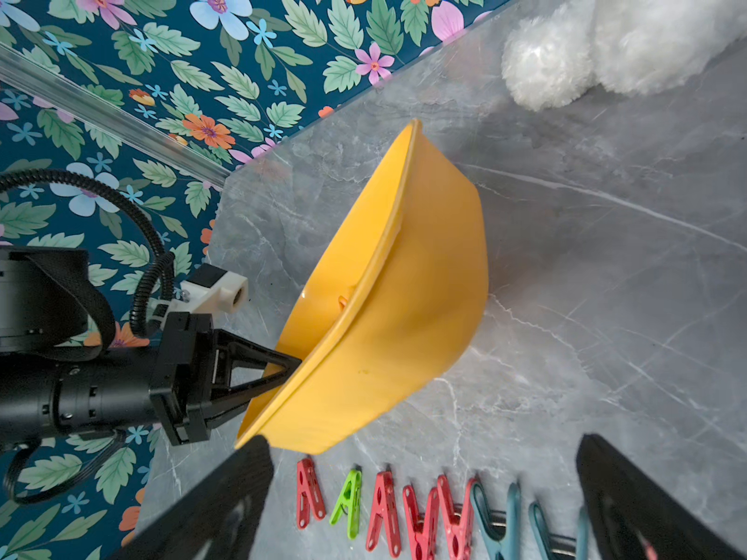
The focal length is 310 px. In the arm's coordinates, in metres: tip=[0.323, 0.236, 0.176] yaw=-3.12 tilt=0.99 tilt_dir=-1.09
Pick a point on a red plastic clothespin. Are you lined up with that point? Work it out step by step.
Red plastic clothespin: at (307, 483)
Where the gripper would land if lowered vertically: (550, 430)
Gap right in the image ≈ -0.236 m
Gap up in the image ≈ -0.055 m
Image right, in the arm's axes = (cos(yaw), sin(yaw)) = (cos(-3.12), sin(-3.12)) = (-1.000, -0.022)
Image up, in the arm's axes = (-sin(yaw), cos(yaw)) = (0.022, -1.000)
Move = gap right * image right + gap up * image up = -0.236 * (-1.000, -0.022) + (-0.055) * (0.022, -1.000) = (0.235, 0.060) m
Goal = tip + move = (0.323, 0.236) + (0.235, 0.060) = (0.558, 0.296) m
Distance to move = sqrt(0.235^2 + 0.060^2) = 0.243 m
Lined up (within 0.02 m)? 0.243 >= 0.02, so no
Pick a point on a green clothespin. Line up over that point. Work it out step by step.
Green clothespin: at (348, 500)
Where the gripper would land if lowered vertically: (550, 430)
Gap right in the image ≈ -0.183 m
Gap up in the image ≈ -0.062 m
Image right, in the arm's axes = (cos(yaw), sin(yaw)) = (cos(-3.12), sin(-3.12)) = (-1.000, -0.022)
Image up, in the arm's axes = (-sin(yaw), cos(yaw)) = (0.022, -1.000)
Move = gap right * image right + gap up * image up = -0.183 * (-1.000, -0.022) + (-0.062) * (0.022, -1.000) = (0.182, 0.066) m
Goal = tip + move = (0.323, 0.236) + (0.182, 0.066) = (0.505, 0.302) m
Distance to move = sqrt(0.182^2 + 0.066^2) = 0.194 m
Lined up already (within 0.02 m)? 0.194 >= 0.02, so no
